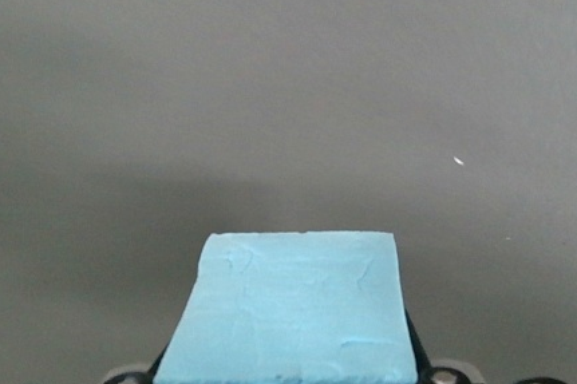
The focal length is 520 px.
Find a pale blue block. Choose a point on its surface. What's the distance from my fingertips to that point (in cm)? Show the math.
Where the fingertips would meet: at (300, 357), depth ≈ 16.4 cm
Pale blue block: at (285, 375), depth ≈ 11.4 cm
Forward = object depth - fingertip depth = 11.4 - 16.4 = -5.0 cm
Right of the fingertips ≈ 0.0 cm
Down from the fingertips ≈ -1.5 cm
Total distance = √(forward² + right² + down²) = √((-5.0)² + 0.0² + (-1.5)²) = 5.2 cm
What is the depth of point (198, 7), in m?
0.228
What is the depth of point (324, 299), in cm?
13.7
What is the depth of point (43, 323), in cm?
26.7
